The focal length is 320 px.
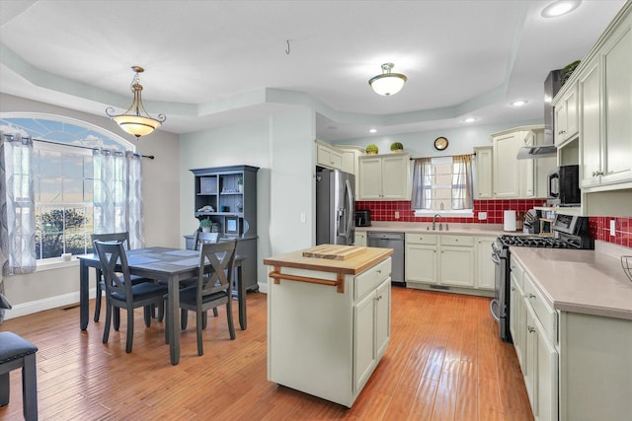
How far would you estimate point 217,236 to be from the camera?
3.59 meters

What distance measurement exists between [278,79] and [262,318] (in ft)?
8.98

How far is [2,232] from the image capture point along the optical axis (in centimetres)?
347

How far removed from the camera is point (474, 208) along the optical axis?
16.5 feet

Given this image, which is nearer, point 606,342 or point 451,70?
point 606,342

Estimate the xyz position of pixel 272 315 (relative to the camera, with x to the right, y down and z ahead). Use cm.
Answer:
(-30, 70, 216)

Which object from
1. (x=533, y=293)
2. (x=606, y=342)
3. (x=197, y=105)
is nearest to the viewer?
(x=606, y=342)

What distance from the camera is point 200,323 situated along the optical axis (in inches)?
106

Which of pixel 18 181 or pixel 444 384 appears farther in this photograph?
pixel 18 181

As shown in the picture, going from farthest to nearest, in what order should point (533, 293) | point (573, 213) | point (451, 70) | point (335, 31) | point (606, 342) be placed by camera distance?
1. point (451, 70)
2. point (335, 31)
3. point (573, 213)
4. point (533, 293)
5. point (606, 342)

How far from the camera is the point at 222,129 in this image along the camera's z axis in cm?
512

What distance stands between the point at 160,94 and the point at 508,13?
152 inches

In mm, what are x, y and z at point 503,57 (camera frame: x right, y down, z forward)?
(1827, -1495, 3141)

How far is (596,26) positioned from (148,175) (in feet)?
17.8

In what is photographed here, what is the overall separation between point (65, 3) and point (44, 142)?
2.30 meters

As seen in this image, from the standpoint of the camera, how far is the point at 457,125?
499cm

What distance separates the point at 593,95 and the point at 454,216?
11.6 feet

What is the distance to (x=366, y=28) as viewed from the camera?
2643mm

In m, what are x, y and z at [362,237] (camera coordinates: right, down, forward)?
(0.76, 0.43, 5.18)

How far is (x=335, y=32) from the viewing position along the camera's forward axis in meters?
2.70

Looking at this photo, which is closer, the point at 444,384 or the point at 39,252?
the point at 444,384

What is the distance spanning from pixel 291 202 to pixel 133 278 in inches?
82.0

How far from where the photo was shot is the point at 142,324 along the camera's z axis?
339 cm
